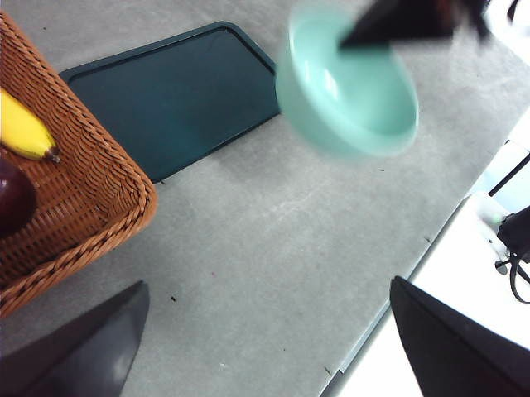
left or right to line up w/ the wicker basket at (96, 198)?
Left
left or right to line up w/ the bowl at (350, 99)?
Right
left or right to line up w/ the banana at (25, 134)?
Left
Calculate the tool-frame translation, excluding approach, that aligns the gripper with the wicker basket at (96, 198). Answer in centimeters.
Left 16.1 centimeters, down 5.0 centimeters
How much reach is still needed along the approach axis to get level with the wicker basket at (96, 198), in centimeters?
21.8 centimeters
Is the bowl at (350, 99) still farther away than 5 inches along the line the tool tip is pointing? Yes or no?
Yes
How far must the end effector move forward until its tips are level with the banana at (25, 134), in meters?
0.209 meters
